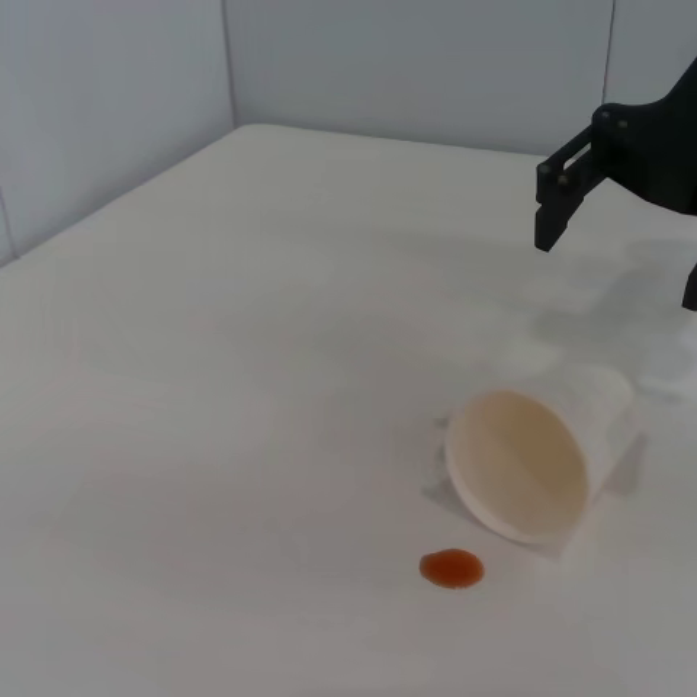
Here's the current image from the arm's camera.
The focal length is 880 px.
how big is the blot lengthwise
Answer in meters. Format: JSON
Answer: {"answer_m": 0.03}
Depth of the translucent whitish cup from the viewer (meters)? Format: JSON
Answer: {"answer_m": 0.43}
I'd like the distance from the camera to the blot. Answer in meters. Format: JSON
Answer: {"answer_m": 0.38}
